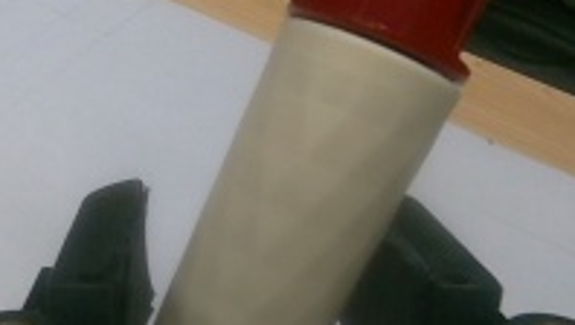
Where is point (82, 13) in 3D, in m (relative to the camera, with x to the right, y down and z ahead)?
(-0.115, -0.084, 0.348)

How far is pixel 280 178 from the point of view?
0.077m

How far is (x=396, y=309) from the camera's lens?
0.274 ft

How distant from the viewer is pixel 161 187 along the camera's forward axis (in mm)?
269

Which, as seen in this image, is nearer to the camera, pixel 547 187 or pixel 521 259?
pixel 521 259

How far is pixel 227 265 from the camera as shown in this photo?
0.080 metres

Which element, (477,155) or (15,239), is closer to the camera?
(15,239)

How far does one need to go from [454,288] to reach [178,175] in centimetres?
21.1

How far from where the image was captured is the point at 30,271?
8.93 inches

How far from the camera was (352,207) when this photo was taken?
7.9cm

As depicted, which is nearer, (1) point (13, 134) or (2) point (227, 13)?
(1) point (13, 134)

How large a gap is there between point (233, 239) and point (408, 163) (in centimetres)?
2.3

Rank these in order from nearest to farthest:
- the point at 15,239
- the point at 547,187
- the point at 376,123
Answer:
the point at 376,123 < the point at 15,239 < the point at 547,187

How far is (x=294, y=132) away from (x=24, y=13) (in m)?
0.310

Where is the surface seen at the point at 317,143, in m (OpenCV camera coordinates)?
(0.003, -0.002, 0.076)

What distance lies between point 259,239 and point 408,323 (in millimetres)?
21

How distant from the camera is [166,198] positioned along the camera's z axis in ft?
0.869

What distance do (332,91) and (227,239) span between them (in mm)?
23

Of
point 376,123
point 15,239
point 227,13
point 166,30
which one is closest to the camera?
point 376,123

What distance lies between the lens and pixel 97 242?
0.267ft

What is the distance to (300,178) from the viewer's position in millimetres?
77

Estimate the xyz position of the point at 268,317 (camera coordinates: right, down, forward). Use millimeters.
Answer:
(-3, 20, 81)

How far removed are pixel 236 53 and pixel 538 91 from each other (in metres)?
0.181
